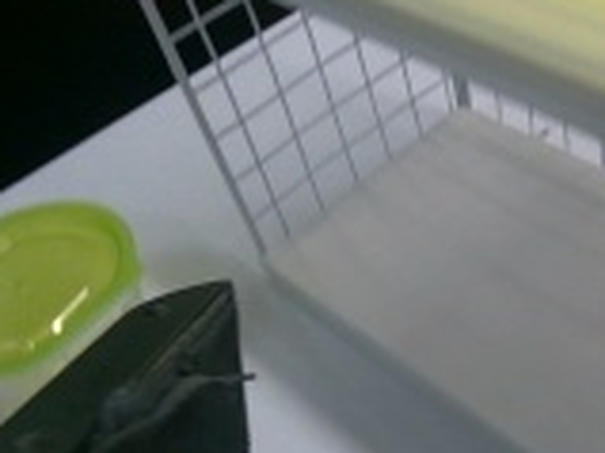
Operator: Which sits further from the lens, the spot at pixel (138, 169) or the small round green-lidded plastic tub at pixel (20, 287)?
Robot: the spot at pixel (138, 169)
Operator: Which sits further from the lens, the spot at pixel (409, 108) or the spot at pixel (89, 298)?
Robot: the spot at pixel (409, 108)
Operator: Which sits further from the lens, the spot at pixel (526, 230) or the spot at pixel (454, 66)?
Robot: the spot at pixel (526, 230)
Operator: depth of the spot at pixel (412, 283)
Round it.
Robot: 39cm
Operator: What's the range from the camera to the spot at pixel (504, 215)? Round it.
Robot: 41cm
